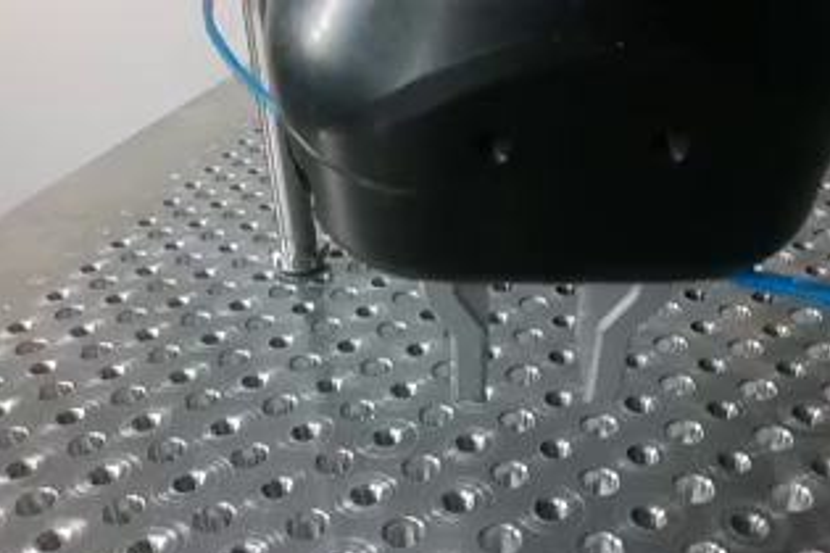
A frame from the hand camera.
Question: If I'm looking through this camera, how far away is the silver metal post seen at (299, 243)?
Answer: I'd say 0.263 m.

